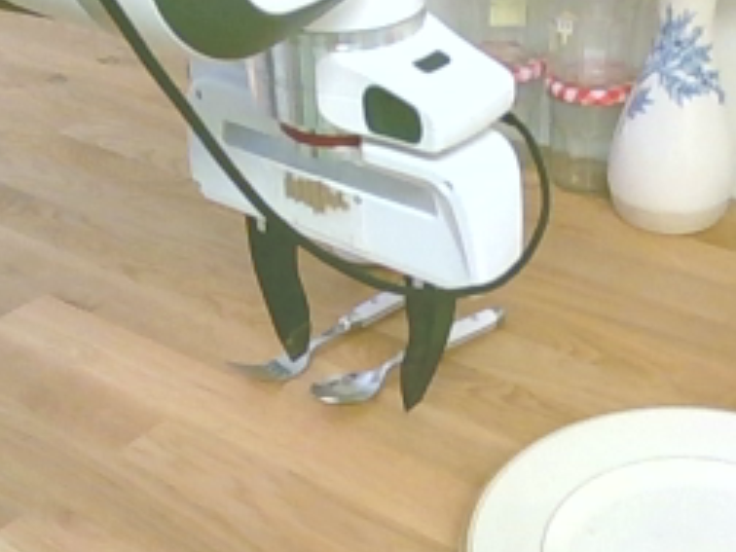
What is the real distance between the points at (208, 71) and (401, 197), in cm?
12.9
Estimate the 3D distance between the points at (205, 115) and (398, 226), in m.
0.129
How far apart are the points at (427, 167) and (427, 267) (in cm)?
6.0
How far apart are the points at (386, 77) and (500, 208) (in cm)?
8.1
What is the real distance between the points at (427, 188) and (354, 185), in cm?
4.5
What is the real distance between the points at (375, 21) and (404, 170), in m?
0.071
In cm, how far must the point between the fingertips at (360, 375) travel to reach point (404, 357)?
5.6
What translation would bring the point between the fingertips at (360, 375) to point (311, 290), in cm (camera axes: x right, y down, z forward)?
-2.9, -5.0, -0.4
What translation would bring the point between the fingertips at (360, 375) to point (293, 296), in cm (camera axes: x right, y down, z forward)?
-3.7, -4.5, -1.6
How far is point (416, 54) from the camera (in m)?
0.531
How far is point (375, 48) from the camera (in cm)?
52.1
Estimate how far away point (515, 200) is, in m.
0.562
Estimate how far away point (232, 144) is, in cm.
61.0
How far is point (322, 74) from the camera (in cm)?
51.9
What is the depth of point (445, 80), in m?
0.524
